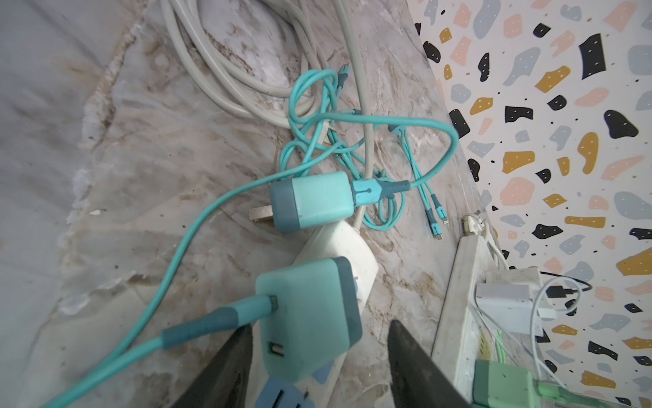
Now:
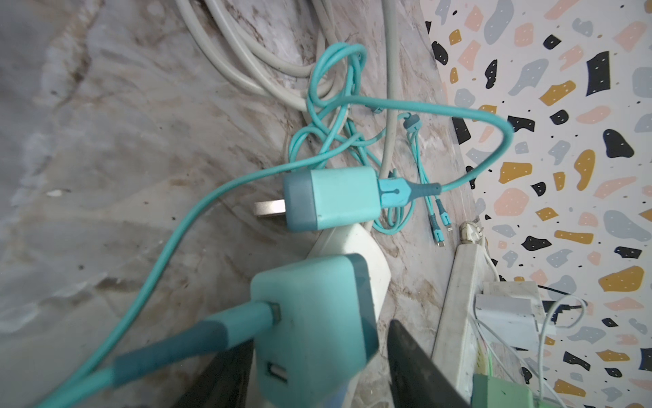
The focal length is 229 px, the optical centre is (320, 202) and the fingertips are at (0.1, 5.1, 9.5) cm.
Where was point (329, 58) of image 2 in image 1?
[302, 84]
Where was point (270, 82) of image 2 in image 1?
[256, 107]
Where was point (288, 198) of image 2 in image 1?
[274, 203]
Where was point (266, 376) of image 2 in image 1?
[268, 353]
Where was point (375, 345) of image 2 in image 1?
[360, 328]
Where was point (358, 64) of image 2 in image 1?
[331, 85]
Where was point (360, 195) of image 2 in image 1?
[335, 196]
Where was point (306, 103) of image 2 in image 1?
[288, 121]
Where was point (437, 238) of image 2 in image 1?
[434, 231]
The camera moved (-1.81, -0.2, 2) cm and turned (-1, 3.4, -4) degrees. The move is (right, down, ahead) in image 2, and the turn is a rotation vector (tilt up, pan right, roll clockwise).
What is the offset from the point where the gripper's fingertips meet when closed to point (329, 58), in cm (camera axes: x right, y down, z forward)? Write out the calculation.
Same point in image 1: (302, 84)
Lens distortion: small
Without the rotation = (302, 84) rotated by (1, -3.4, 4) degrees = (297, 77)
Parallax in x = 297 - 329 = -32 px
Pixels from centre = 297 - 320 = -23 px
Depth = (focal length * move right - pixels from centre * move ahead) / parallax = (229 * (-1.81) - (-23) * 2) / (-32) = (-414.49 - (-46)) / (-32) = -368.49 / (-32) = 11.5 cm
Right of the camera: about 0.5 cm
Down from the camera: about -6.8 cm
From the fingertips = (right, down, depth) - fingertips = (0.5, -6.8, 11.5) - (0.1, 5.1, 9.5) = (0.4, -11.9, 2.0) cm
Would closing now pinch that exact spot? no
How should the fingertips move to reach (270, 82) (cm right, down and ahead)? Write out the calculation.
Same point in image 1: (256, 107)
Lens distortion: small
Without the rotation = (256, 107) rotated by (1, -3.4, 4) degrees = (248, 96)
Parallax in x = 248 - 270 = -22 px
Pixels from centre = 248 - 320 = -72 px
Depth = (focal length * move right - pixels from centre * move ahead) / parallax = (229 * (-1.81) - (-72) * 2) / (-22) = (-414.49 - (-144)) / (-22) = -270.49 / (-22) = 12.3 cm
Right of the camera: about -2.7 cm
Down from the camera: about -6.0 cm
From the fingertips = (right, down, depth) - fingertips = (-2.7, -6.0, 12.3) - (0.1, 5.1, 9.5) = (-2.8, -11.1, 2.8) cm
Would closing now pinch that exact spot? no
